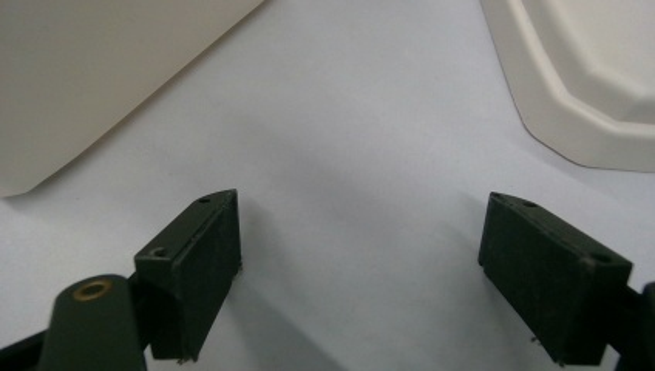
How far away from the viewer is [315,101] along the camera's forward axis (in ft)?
0.447

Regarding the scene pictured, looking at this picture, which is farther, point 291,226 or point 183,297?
point 291,226

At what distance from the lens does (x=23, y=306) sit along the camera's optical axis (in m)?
0.094

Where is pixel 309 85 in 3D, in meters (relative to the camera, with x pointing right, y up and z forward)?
(-0.007, 0.041, 0.140)

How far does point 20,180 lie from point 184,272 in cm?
8.6

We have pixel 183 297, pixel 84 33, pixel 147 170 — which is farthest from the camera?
pixel 147 170

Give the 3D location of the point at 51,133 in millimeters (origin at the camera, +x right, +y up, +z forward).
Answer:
(-87, 16, 105)

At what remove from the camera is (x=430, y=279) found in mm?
102

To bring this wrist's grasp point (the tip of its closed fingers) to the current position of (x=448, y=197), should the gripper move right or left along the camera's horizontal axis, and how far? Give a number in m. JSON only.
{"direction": "right", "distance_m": 0.033}

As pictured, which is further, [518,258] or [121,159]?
[121,159]

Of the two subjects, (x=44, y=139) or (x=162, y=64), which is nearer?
(x=44, y=139)

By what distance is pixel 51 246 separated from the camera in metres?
0.108

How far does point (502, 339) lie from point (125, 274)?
0.101m

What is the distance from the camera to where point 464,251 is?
0.106 m

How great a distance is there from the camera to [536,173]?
0.119 m

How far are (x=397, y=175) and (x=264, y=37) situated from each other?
9.1 centimetres

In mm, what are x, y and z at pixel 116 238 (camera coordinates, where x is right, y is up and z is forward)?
(-67, -17, 107)

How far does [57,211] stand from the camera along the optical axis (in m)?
0.114

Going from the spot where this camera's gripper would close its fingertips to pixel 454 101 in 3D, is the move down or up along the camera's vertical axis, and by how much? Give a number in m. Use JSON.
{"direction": "up", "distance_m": 0.040}

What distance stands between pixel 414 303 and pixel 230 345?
2.06 inches

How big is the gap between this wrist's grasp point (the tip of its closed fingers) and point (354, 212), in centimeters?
0.3

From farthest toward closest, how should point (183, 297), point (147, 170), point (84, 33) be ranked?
point (147, 170) → point (84, 33) → point (183, 297)

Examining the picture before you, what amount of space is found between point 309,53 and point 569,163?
112 millimetres

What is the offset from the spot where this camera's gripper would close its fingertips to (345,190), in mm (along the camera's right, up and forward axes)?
(-2, 5, 4)

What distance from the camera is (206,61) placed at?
14.8 centimetres

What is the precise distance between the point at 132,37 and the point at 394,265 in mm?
114

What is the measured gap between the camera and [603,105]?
10.6 cm
